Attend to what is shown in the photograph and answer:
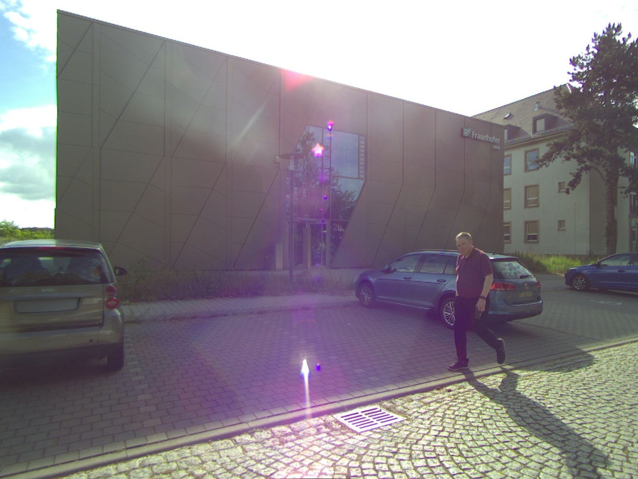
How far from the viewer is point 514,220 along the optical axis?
40713 mm

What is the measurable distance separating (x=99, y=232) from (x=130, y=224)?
1.21 meters

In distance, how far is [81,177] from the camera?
15.7 metres

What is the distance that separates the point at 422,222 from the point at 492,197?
7356mm

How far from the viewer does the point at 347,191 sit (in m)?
47.8

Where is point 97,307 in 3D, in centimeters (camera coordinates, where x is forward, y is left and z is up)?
(471, 265, -79)

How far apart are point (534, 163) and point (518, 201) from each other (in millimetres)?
3900

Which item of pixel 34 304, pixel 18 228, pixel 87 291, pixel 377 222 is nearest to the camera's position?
pixel 34 304

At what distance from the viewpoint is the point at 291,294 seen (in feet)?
36.8

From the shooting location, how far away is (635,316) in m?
9.17

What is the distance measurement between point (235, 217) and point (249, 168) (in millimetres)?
2429

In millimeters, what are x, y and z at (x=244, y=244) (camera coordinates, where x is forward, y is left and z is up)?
(19018, 3593, -256)

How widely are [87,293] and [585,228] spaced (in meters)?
40.2

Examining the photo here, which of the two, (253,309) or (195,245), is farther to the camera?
(195,245)

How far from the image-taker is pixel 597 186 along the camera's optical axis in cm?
3580

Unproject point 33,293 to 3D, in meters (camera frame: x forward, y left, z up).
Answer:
(4.29, 3.11, -0.57)

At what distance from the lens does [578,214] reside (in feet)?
116

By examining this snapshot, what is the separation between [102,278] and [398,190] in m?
20.9

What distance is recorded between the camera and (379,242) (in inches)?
913

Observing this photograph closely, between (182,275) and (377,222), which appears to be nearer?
(182,275)

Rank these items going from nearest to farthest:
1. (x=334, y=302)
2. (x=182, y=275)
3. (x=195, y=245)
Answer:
1. (x=334, y=302)
2. (x=182, y=275)
3. (x=195, y=245)

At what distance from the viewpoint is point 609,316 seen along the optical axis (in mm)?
9071

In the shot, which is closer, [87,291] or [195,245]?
[87,291]
